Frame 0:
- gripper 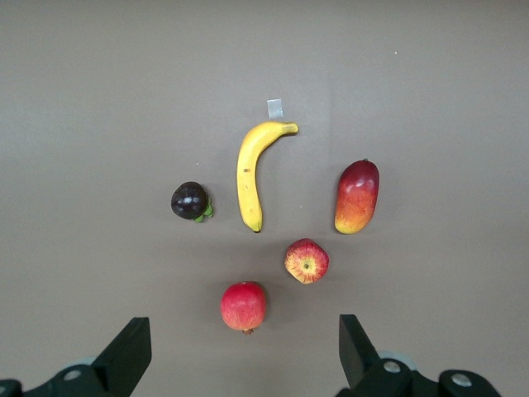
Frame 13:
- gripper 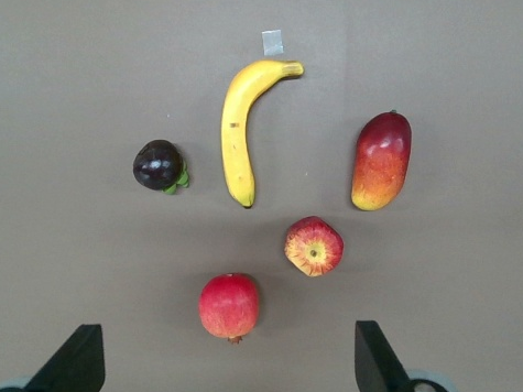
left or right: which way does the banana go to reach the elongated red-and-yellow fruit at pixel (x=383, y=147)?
right
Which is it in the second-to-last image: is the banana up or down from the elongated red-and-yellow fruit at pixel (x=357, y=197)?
up
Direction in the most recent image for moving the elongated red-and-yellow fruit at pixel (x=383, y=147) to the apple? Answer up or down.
down
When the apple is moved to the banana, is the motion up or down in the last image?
up
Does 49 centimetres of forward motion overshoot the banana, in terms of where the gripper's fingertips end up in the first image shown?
yep
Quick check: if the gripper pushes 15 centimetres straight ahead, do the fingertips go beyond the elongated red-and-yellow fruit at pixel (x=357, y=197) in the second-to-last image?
nope
